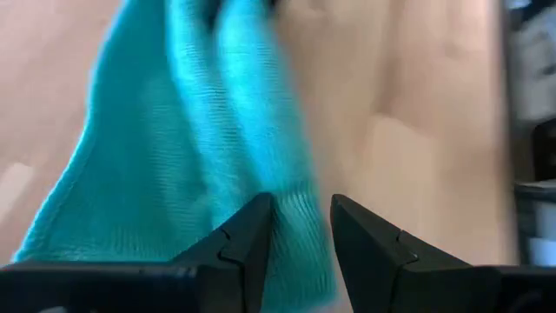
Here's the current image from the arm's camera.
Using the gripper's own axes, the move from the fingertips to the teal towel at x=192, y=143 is 0.048 meters left, 0.020 meters up and 0.020 meters forward.
